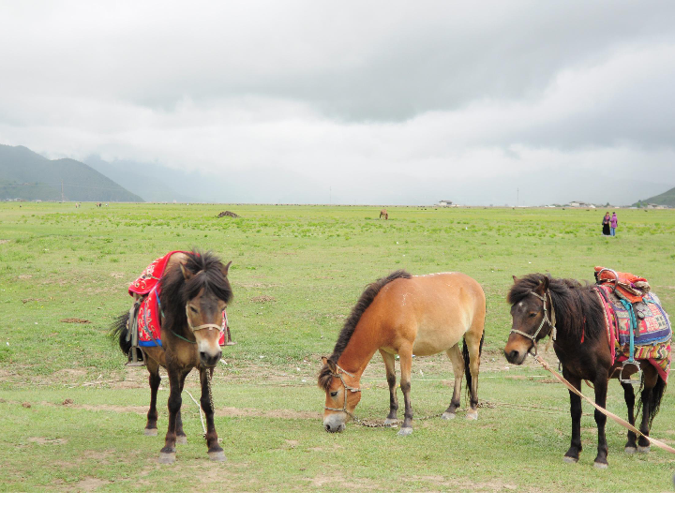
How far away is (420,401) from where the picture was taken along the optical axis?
10744mm

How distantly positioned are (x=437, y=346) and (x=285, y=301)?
971 centimetres

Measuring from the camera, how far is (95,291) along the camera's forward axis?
18940 millimetres

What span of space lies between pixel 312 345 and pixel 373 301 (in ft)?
20.5

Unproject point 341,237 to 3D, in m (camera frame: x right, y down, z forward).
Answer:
(0.26, -0.94, 35.44)

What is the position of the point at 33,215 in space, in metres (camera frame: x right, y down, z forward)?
(-30.66, -3.82, 58.29)

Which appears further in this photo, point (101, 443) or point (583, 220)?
point (583, 220)

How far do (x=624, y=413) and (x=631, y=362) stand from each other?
127 inches

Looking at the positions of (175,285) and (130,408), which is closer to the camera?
(175,285)

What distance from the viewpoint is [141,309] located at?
7.45m

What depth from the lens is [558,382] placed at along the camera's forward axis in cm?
1308

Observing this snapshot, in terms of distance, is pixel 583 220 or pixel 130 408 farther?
pixel 583 220

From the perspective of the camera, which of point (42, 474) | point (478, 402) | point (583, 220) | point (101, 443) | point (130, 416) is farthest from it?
point (583, 220)

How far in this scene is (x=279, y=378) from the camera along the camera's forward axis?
12.9m

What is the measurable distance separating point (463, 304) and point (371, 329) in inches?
78.0

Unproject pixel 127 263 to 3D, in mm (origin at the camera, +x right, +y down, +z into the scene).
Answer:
(-8545, 440, 23486)

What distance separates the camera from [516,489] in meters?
6.10

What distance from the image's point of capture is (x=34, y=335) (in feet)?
47.2

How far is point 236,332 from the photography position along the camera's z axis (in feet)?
50.9

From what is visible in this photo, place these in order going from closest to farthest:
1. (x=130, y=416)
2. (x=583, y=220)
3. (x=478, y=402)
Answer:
(x=130, y=416), (x=478, y=402), (x=583, y=220)

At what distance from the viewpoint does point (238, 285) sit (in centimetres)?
2013

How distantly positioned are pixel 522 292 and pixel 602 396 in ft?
5.48

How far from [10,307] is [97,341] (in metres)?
4.96
